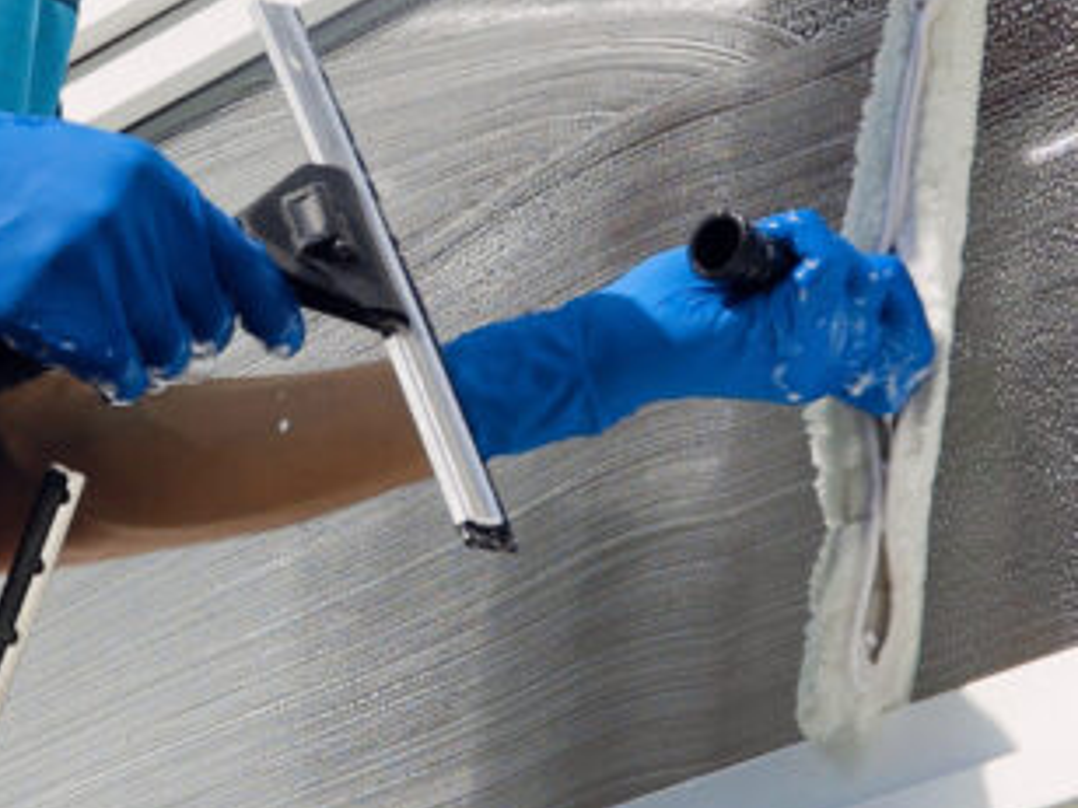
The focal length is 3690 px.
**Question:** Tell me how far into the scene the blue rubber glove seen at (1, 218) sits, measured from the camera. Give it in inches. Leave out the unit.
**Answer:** 55.4

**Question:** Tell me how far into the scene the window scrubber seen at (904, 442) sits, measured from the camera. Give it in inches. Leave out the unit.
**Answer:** 64.7

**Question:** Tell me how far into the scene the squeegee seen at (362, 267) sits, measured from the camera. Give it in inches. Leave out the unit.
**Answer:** 57.9

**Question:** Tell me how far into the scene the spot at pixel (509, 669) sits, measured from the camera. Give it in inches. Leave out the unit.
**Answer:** 70.7

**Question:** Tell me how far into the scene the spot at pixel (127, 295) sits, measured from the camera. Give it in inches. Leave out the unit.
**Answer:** 55.7

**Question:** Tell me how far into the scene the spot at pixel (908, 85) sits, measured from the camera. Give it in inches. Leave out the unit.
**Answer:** 66.5

